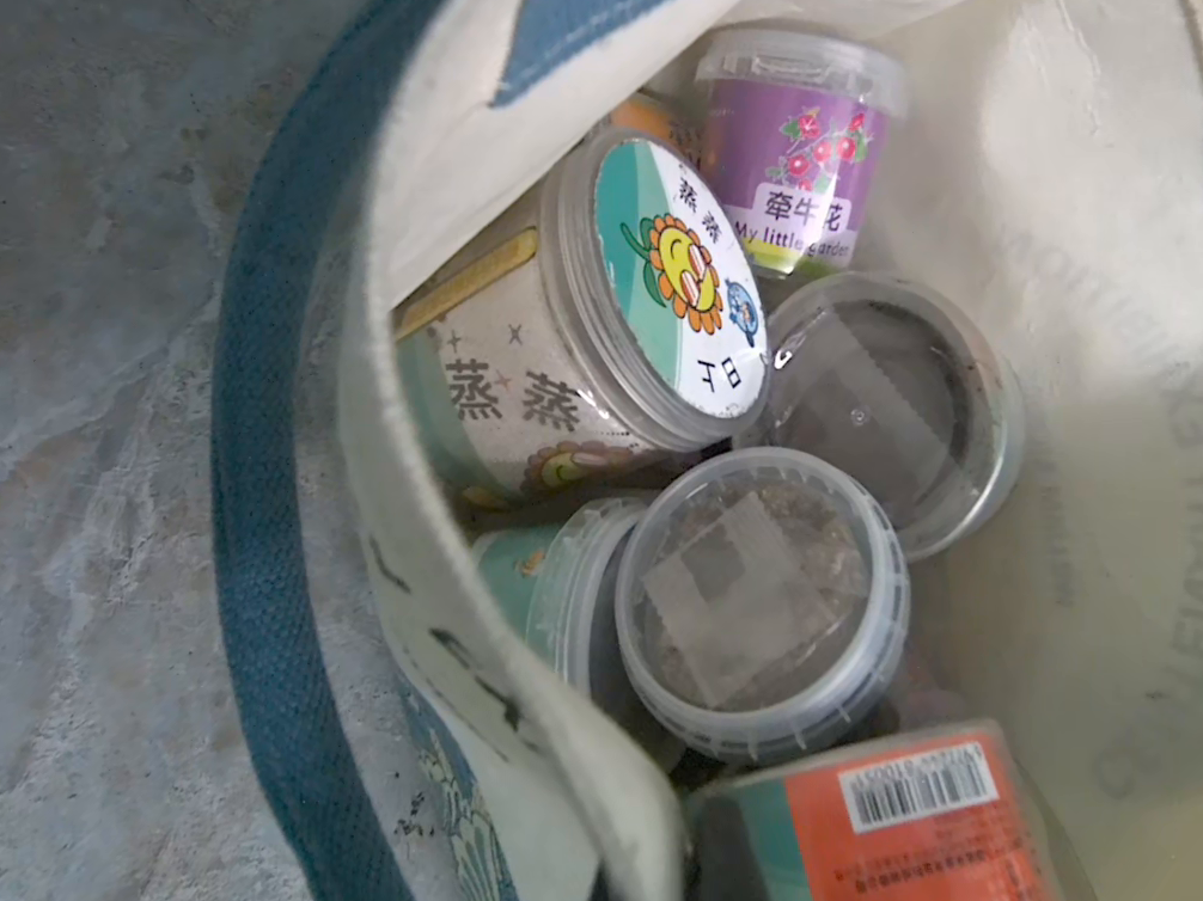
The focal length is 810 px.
[request] Which side of centre, left or right, is the only one the purple-labelled jar at 806,100 is absent from?
[reply] Left.
[request] If the column index for the purple-labelled jar at 806,100 were accidentally copied from the sunflower jar at 582,354, would it be too small or too large, with columns numbered left to right?
[reply] Too small.
[request] Using screen coordinates where y increases downward, is the dy needed to move a cursor from the sunflower-sticker lid at 678,270 to the purple-labelled jar at 806,100 negative or positive?
[reply] Negative.
[request] A caption banner slides in from one edge of the photo. From which edge, bottom or top, must it come to cover the sunflower jar at 582,354 before the purple-labelled jar at 806,100?
[reply] Bottom.
